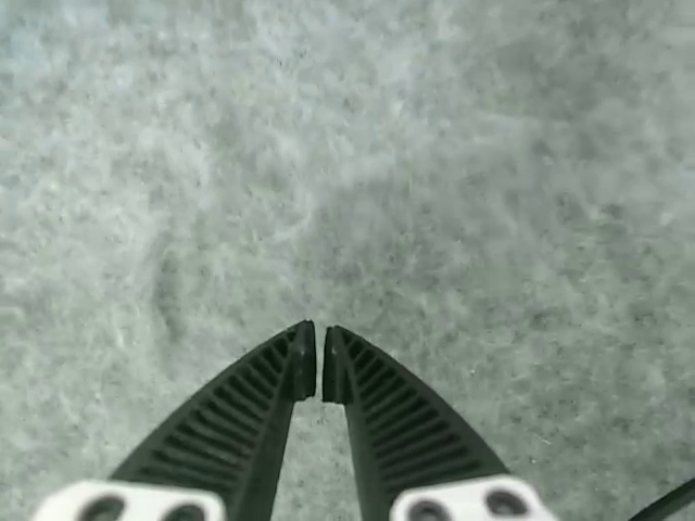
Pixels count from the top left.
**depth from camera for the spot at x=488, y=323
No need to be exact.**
~14 centimetres

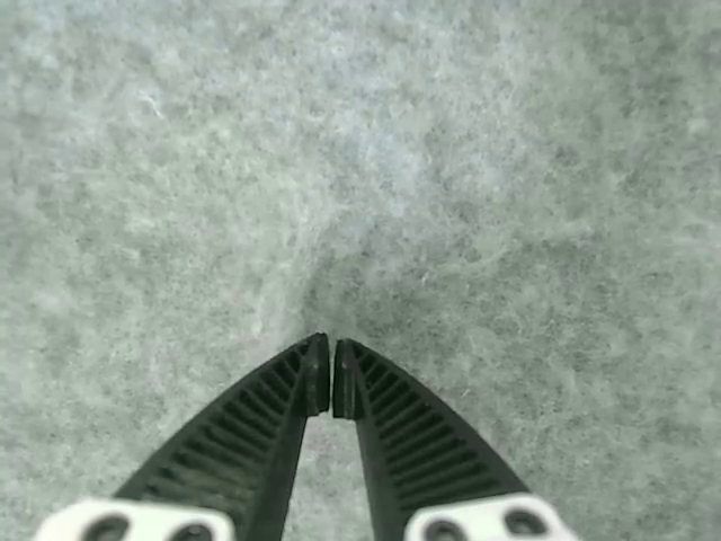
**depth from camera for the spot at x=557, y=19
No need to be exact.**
~13 centimetres

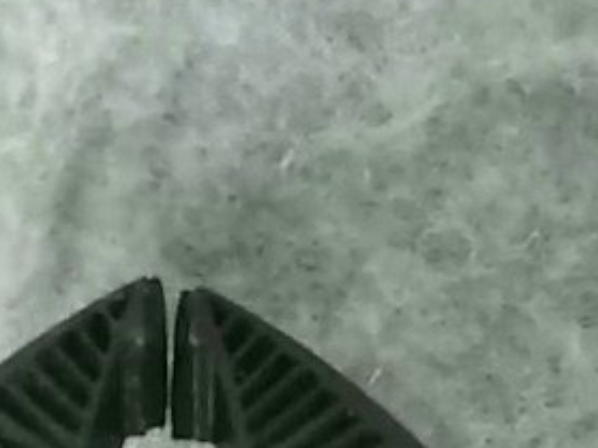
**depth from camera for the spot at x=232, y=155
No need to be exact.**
~13 centimetres

